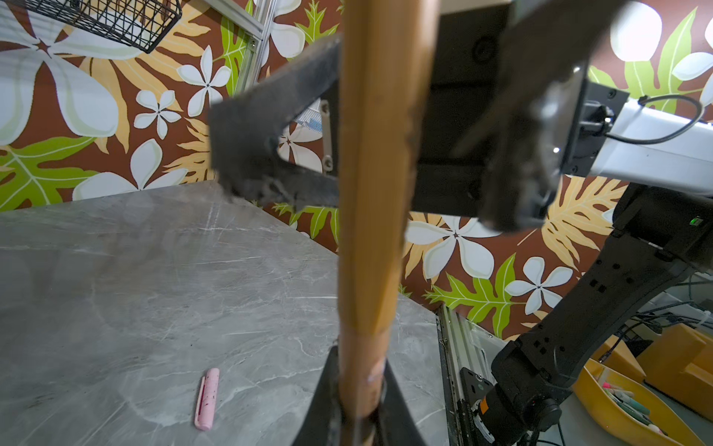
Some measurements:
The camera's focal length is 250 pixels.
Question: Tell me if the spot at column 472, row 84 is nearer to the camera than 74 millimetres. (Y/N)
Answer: N.

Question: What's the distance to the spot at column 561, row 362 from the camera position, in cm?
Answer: 32.6

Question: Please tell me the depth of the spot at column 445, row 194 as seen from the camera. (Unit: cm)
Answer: 10.6

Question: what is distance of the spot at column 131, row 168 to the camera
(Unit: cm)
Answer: 49.9

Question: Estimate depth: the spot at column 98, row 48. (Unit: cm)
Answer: 37.2

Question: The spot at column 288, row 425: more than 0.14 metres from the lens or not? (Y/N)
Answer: Y.

